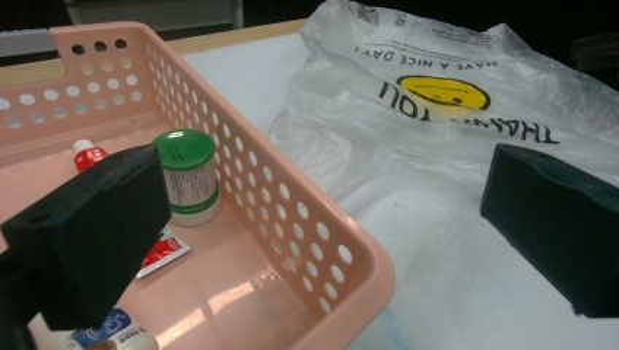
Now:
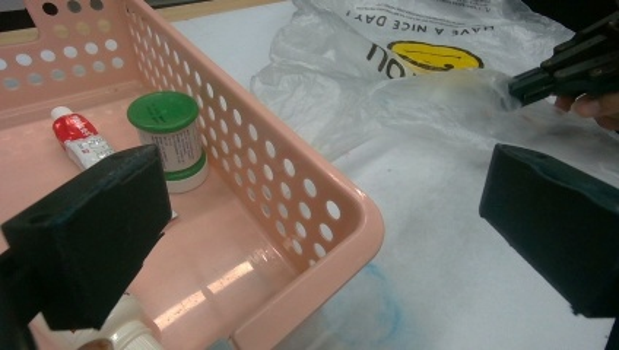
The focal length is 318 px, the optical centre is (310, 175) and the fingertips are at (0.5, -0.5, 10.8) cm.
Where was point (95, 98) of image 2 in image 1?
[114, 129]
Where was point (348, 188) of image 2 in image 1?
[359, 234]
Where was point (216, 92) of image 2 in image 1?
[233, 133]
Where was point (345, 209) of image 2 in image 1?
[357, 255]
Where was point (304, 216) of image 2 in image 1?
[316, 256]
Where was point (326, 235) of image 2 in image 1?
[337, 277]
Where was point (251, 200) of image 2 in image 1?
[263, 236]
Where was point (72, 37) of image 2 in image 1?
[96, 73]
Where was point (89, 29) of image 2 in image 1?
[112, 67]
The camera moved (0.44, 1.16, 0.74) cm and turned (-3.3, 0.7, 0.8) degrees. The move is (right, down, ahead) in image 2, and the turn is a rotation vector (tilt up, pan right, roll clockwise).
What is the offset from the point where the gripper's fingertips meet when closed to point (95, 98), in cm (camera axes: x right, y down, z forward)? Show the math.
Match in image 1: (114, 129)
Lens distortion: small
With the camera's turn undone = (114, 129) rotated by (3.3, -0.7, -0.8) degrees = (106, 113)
Disparity in y = 113 - 98 = 15 px
Pixels from centre = 113 - 175 = -62 px
Depth = (focal length * move down - pixels from centre * move ahead) / disparity = (318 * 1.16 - (-62) * 0.74) / 15 = (368.88 - (-45.88)) / 15 = 414.76 / 15 = 27.7 cm
Right of the camera ~ -18.9 cm
Down from the camera ~ -6.8 cm
Offset = (right, down, depth) - fingertips = (-18.9, -6.8, 27.7) - (0.5, -0.5, 10.8) = (-19.4, -6.3, 16.9) cm
Is that point where the fingertips would close? no
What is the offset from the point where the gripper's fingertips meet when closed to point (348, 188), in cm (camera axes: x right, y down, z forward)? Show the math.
Match in image 1: (359, 234)
Lens distortion: small
With the camera's turn undone = (359, 234) rotated by (3.3, -0.7, -0.8) degrees = (355, 214)
Disparity in y = 214 - 188 = 26 px
Pixels from centre = 214 - 175 = 39 px
Depth = (focal length * move down - pixels from centre * move ahead) / disparity = (318 * 1.16 - 39 * 0.74) / 26 = (368.88 - 28.86) / 26 = 340.02 / 26 = 13.1 cm
Right of the camera = (x - centre x) * depth / focal length = (348 - 310) * 13.1 / 318 = 1.6 cm
Down from the camera = (y - centre y) * depth / focal length = (188 - 175) * 13.1 / 318 = 0.5 cm
Offset = (right, down, depth) - fingertips = (1.6, 0.5, 13.1) - (0.5, -0.5, 10.8) = (1.1, 1.0, 2.3) cm
Is that point where the fingertips would close? no
